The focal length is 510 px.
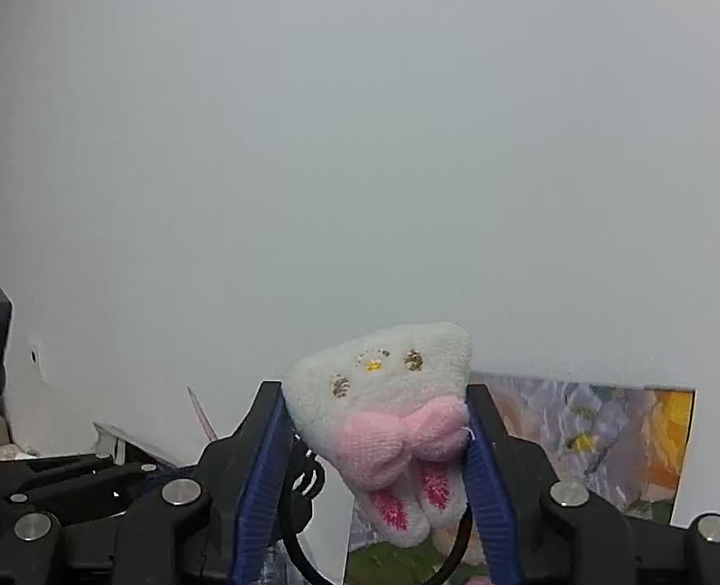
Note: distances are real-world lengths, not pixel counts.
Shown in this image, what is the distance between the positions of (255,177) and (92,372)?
479mm

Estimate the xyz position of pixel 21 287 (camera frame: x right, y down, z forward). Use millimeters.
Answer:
(-742, -1, 941)

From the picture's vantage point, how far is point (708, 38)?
1.112ft

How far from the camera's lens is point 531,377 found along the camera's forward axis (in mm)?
426

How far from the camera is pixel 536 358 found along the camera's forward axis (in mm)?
434

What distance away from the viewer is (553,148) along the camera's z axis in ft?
1.384

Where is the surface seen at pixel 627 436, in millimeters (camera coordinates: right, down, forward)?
(217, 120, 365)

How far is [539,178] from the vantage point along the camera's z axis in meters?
0.430

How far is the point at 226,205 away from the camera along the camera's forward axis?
0.617 m

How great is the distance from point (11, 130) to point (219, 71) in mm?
740

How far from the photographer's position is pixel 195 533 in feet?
0.218

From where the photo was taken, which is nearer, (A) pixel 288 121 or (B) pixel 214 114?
(A) pixel 288 121

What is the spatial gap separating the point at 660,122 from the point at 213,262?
0.528m

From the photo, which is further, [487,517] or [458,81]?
[458,81]

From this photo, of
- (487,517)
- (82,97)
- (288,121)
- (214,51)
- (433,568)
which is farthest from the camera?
(82,97)

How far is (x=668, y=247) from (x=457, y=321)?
205mm

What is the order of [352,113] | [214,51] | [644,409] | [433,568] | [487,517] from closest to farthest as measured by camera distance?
[487,517] → [644,409] → [433,568] → [352,113] → [214,51]

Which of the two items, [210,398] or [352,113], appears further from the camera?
[210,398]

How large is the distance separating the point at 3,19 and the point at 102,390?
111.2 cm

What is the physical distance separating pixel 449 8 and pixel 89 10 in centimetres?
75.1

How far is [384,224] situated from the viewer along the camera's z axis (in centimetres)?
50.8

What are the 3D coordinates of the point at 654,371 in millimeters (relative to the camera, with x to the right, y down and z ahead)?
(251, 70, 381)

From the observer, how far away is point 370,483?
0.306 ft
